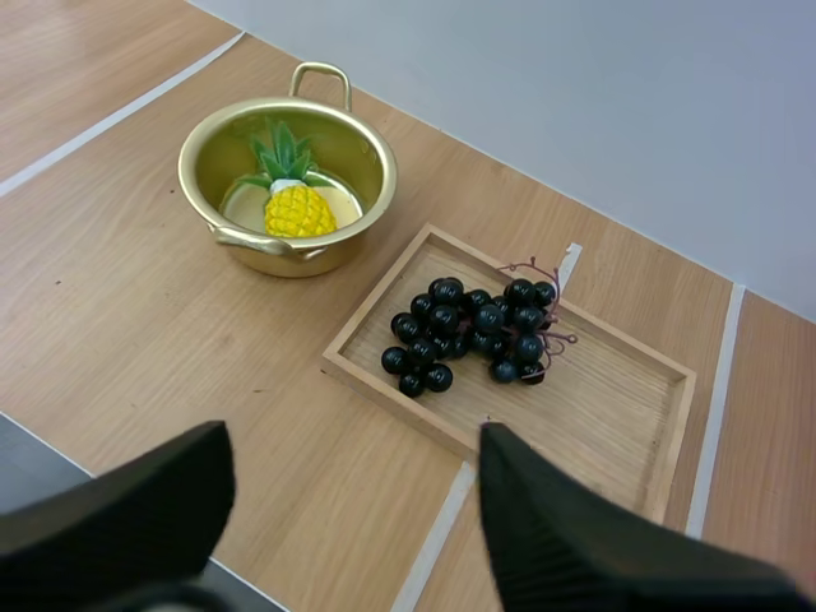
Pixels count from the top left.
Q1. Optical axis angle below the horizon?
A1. 57 degrees

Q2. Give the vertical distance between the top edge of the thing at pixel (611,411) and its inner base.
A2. 0.6 inches

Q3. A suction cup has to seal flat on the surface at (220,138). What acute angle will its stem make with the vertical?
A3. 79 degrees

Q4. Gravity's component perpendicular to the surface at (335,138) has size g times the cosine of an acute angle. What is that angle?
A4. 84 degrees

